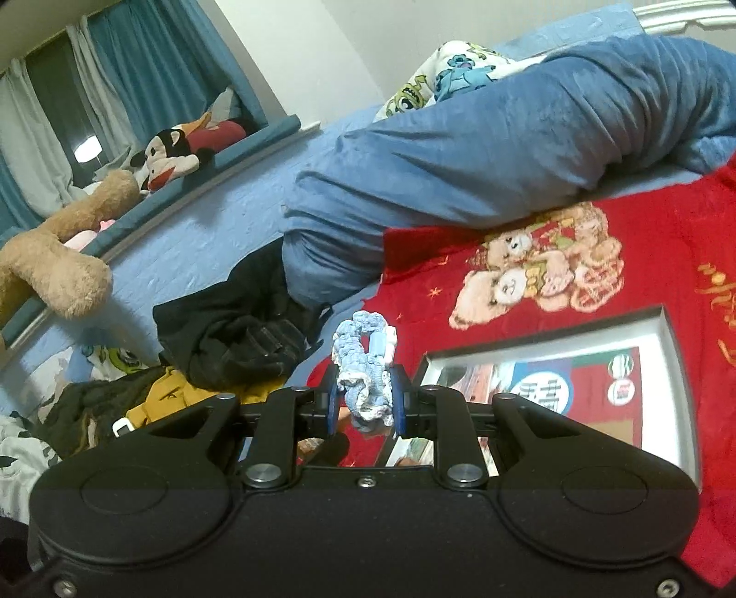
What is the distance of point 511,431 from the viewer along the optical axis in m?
0.070

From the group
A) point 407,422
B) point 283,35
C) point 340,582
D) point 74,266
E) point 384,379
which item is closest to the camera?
point 340,582

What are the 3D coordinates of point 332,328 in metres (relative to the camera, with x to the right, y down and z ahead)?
(-0.072, 0.084, 0.737)

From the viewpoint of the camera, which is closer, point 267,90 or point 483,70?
point 483,70

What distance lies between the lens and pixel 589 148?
48.3cm

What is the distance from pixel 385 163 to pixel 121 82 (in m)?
1.592

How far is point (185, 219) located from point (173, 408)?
59.3 cm

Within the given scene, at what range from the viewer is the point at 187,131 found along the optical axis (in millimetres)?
1182

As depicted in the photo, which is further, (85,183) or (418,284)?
(85,183)

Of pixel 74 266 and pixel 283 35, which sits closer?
pixel 74 266

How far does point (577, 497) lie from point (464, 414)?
39mm

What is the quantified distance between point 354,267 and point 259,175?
20.60 inches

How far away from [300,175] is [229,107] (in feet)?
2.250

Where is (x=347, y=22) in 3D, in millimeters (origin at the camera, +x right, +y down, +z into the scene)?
(-81, -1162, 1158)

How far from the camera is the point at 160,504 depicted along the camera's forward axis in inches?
1.63

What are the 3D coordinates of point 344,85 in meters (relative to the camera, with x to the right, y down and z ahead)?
(-0.088, -0.842, 1.237)

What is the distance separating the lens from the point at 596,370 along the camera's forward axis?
0.995 feet

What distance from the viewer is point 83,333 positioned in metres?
0.683

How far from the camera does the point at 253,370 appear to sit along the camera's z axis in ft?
2.060

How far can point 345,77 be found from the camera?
123.6cm

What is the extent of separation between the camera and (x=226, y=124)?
3.354 ft

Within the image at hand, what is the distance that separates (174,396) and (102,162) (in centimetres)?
125.6

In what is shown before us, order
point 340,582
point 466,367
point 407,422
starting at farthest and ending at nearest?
1. point 466,367
2. point 407,422
3. point 340,582
